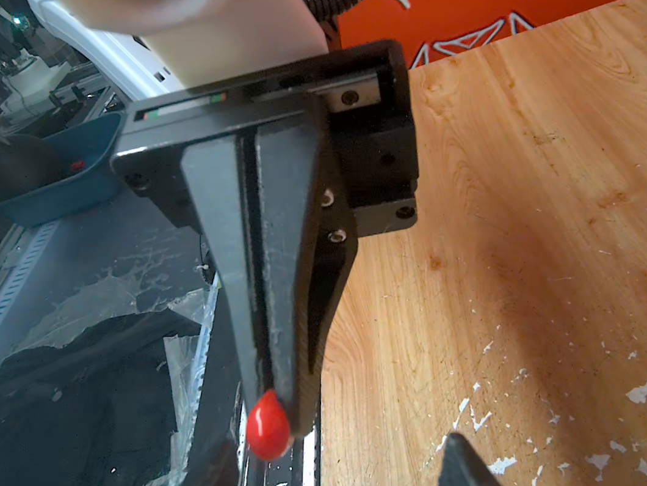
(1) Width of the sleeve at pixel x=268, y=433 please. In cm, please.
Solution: About 1.0 cm across.
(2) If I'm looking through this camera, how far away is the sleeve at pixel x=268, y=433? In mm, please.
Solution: The depth is 95 mm.
